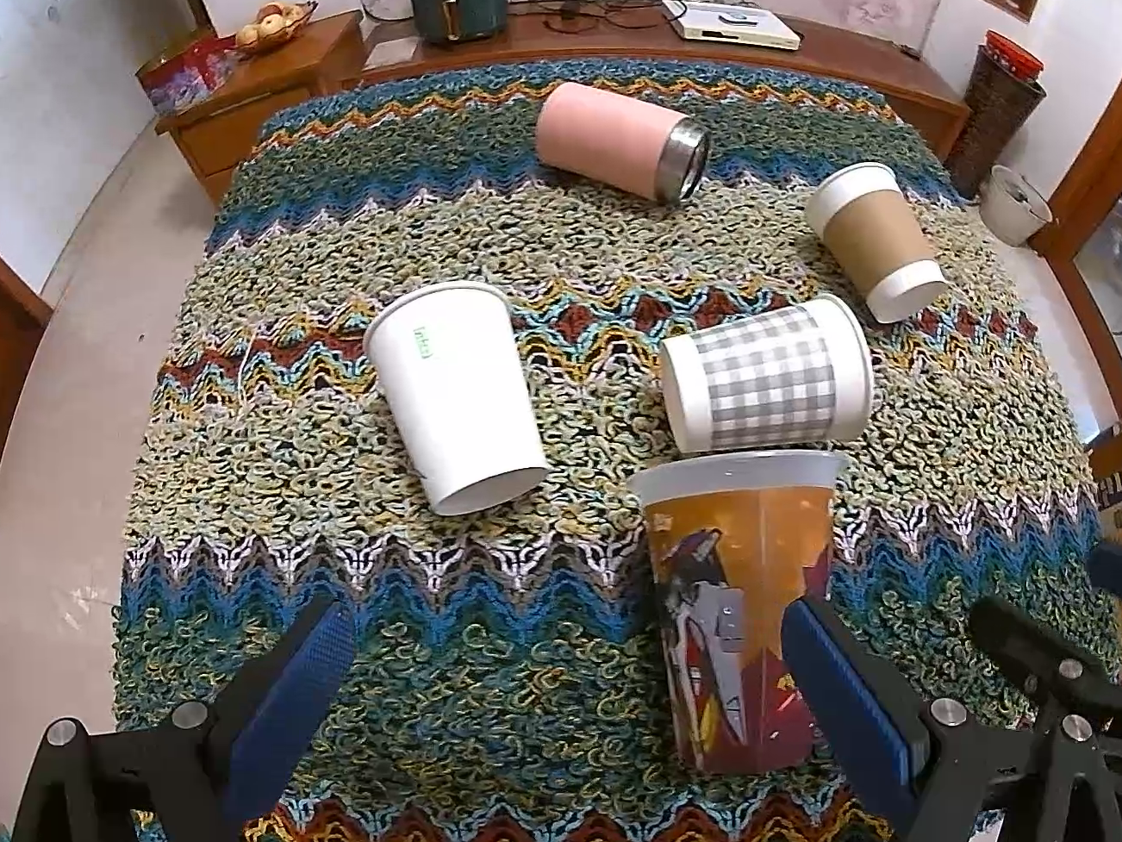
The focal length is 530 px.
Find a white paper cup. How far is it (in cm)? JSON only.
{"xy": [443, 351], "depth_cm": 20.9}
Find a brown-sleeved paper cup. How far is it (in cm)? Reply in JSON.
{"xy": [860, 211], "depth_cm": 25.1}
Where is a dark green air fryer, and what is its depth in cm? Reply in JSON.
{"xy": [467, 16], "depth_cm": 91.8}
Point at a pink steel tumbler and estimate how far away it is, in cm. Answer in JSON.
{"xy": [635, 145], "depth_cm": 28.2}
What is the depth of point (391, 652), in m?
0.226
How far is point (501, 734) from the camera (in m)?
0.210
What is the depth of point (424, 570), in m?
0.241
